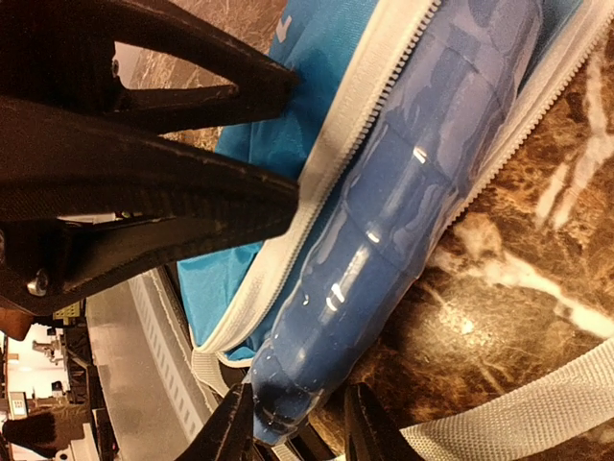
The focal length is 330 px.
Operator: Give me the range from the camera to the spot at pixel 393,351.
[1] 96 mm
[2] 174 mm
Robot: 1
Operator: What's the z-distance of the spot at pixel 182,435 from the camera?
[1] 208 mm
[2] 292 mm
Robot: 1
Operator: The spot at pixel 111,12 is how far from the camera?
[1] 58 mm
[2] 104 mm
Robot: 1
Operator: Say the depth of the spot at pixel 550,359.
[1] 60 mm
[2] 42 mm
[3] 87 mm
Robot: 1
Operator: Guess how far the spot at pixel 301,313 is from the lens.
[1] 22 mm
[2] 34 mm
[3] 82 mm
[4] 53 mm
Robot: 3
